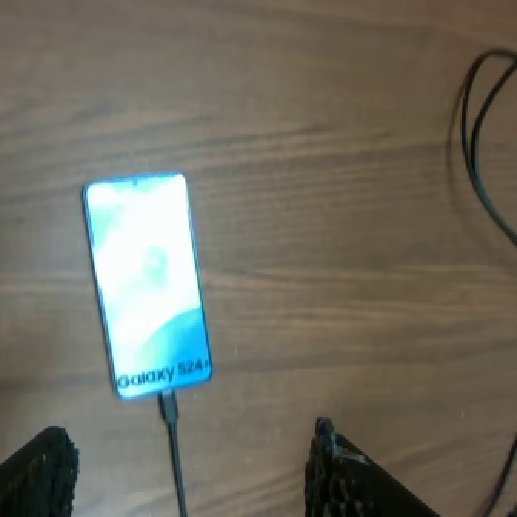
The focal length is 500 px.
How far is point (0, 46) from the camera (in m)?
0.34
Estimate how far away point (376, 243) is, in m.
0.44
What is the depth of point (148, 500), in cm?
37.4
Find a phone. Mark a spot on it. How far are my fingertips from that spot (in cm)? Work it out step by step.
Where the fingertips would meet: at (193, 455), depth: about 9.5 cm
Phone: at (137, 206), depth: about 36.0 cm
Forward = object depth - fingertip depth = 36.0 - 9.5 = 26.5 cm
Right of the fingertips: about -4.3 cm
Down from the fingertips: about -8.5 cm
Straight-line distance = sqrt(forward^2 + right^2 + down^2) = sqrt(26.5^2 + (-4.3)^2 + (-8.5)^2) = 28.2 cm
